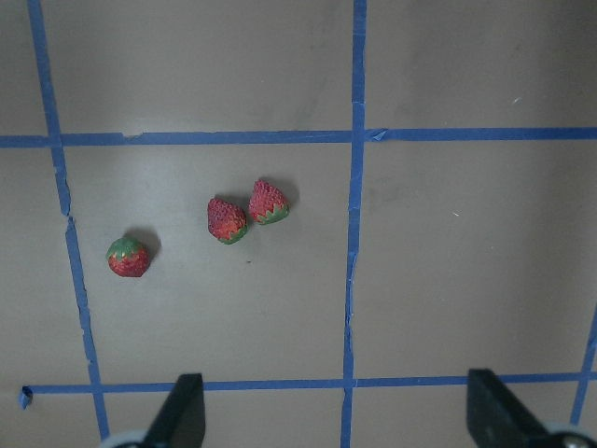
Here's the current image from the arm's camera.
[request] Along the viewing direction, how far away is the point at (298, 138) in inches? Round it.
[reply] 14 inches
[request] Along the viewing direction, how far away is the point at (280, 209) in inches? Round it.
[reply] 13 inches
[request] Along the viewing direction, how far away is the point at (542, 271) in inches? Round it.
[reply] 15 inches
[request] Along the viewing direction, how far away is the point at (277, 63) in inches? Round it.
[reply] 13 inches
